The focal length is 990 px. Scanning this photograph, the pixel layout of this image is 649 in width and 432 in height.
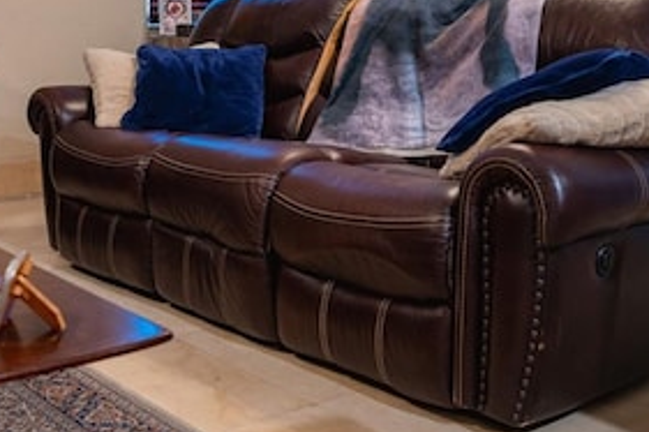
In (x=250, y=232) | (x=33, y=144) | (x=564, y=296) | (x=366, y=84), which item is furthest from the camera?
(x=33, y=144)

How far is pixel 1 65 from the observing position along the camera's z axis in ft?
14.8

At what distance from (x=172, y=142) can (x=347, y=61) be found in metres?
0.67

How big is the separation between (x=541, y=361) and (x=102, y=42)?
11.1 ft

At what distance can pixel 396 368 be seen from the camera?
2.25 meters

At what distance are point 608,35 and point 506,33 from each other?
0.32 m

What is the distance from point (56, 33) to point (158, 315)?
223 cm

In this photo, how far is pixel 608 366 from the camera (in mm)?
2270

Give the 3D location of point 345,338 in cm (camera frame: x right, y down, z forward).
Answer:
(4, 28, 235)

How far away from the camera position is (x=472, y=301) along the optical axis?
209cm

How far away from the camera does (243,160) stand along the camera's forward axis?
8.49 ft

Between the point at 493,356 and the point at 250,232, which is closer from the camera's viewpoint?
the point at 493,356

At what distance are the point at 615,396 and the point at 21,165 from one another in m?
3.17

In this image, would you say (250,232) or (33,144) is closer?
(250,232)

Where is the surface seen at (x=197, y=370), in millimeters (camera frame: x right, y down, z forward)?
(-323, 389, 2516)

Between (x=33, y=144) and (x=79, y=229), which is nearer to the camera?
(x=79, y=229)

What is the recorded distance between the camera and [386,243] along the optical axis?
7.10 ft

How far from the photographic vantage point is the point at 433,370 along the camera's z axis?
2.18 m

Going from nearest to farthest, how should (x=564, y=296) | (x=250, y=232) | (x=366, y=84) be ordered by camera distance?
(x=564, y=296) → (x=250, y=232) → (x=366, y=84)

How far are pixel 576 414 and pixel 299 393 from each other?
0.62m

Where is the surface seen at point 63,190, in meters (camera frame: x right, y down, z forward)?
(-0.88, -0.08, 3.27)

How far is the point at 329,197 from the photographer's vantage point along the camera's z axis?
2.31 m

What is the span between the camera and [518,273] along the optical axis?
2022mm
